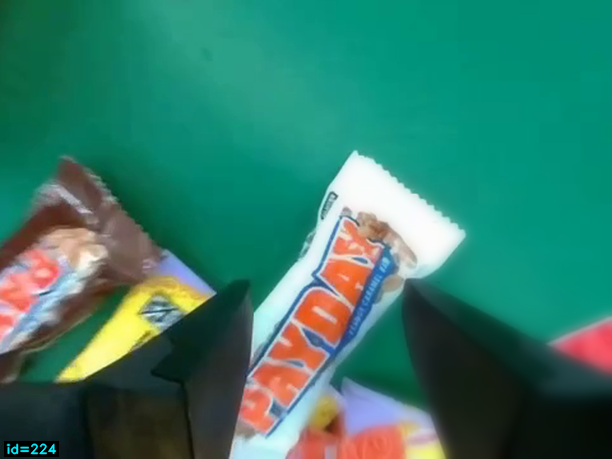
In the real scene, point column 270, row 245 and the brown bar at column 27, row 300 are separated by 2.8 inches, point to point.
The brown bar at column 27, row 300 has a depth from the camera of 4.4 inches.
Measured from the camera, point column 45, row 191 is 4.8 inches away.
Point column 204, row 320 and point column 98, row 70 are 3.8 inches apart.
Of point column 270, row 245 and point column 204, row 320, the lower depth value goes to point column 204, row 320.
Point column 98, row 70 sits 5.0 inches from the camera.
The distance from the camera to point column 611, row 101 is 5.4 inches.
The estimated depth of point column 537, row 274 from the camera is 5.5 inches.
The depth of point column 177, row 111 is 5.1 inches.
